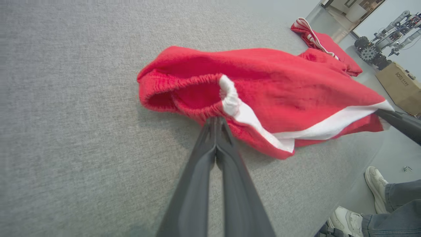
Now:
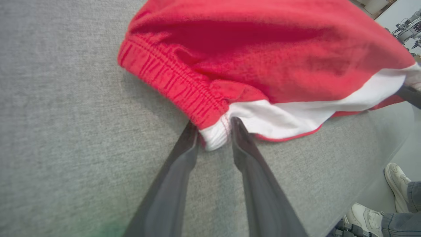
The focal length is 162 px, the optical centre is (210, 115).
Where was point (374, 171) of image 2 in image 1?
[346, 188]
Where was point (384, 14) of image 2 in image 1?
[363, 23]
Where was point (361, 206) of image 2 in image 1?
[343, 209]
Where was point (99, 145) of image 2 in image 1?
[140, 195]
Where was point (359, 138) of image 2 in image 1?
[334, 160]
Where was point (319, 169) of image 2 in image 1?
[301, 192]
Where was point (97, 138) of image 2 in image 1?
[138, 189]
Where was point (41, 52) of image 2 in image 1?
[86, 120]
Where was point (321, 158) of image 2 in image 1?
[302, 182]
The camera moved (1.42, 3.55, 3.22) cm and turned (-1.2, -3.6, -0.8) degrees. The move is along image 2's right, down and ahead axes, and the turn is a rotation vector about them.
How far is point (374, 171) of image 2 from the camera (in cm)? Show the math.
Same point in image 1: (346, 188)
Lens distortion: too large to triangulate
Depth ≈ 17.8 cm
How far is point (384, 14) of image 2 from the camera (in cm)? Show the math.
Same point in image 1: (363, 23)
Lens distortion: too large to triangulate
Depth ≈ 232.3 cm
